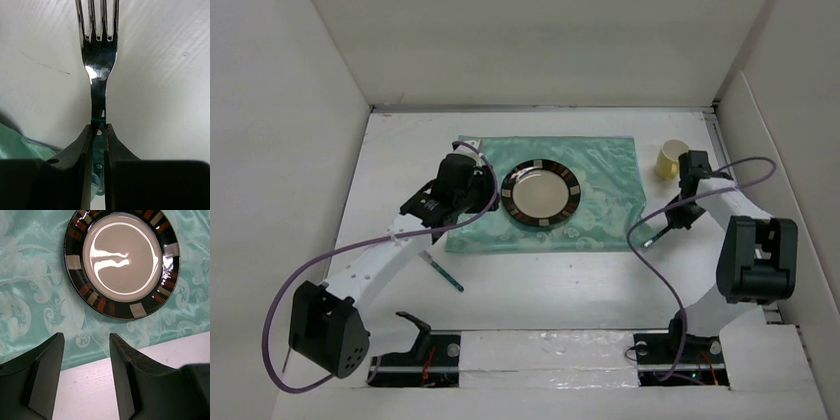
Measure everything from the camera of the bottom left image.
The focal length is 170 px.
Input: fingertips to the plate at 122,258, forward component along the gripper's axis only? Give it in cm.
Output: 19.9 centimetres.
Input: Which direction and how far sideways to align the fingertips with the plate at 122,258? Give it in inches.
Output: 2.5 inches right.
